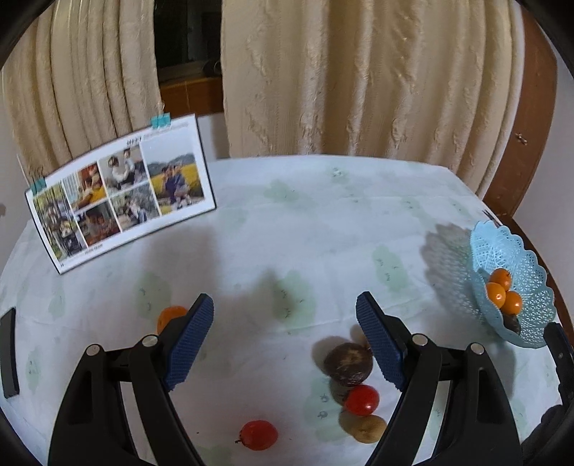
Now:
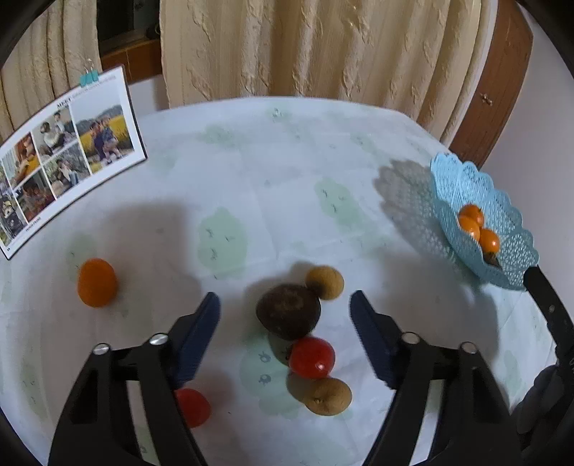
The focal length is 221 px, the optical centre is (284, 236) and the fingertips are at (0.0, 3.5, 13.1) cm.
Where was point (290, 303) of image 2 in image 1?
[352, 359]
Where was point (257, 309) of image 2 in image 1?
[324, 362]
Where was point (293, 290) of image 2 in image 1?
[355, 349]
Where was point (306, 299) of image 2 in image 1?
[364, 357]
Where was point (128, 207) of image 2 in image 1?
[201, 256]
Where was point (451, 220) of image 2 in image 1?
[481, 285]
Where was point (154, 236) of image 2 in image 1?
[232, 291]
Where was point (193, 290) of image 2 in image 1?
[269, 343]
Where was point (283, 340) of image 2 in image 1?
[343, 386]
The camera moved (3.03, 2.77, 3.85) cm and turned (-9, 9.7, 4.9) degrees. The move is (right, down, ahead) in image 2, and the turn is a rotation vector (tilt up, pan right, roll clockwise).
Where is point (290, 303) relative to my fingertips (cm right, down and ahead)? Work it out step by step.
Same point in image 1: (352, 359)
Lens distortion: too large to triangulate
Depth by eye: about 13.4 cm
Right of the camera: about 0.3 cm
Down from the camera: about 4.2 cm
From the fingertips = (right, down, depth) - fingertips = (0.3, 4.2, 13.4) - (0.0, 3.5, 13.1) = (0.3, 0.7, 0.3) cm
Would the fingertips close on that exact spot? yes
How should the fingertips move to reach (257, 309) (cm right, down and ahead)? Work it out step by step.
Same point in image 1: (324, 362)
Lens distortion: too large to triangulate
Depth by eye: about 13.6 cm
Right of the camera: about -1.7 cm
Down from the camera: about 4.7 cm
From the fingertips = (right, down, depth) - fingertips = (-1.7, 4.7, 13.6) - (0.0, 3.5, 13.1) = (-1.7, 1.2, 0.5) cm
Would the fingertips close on that exact spot? maybe
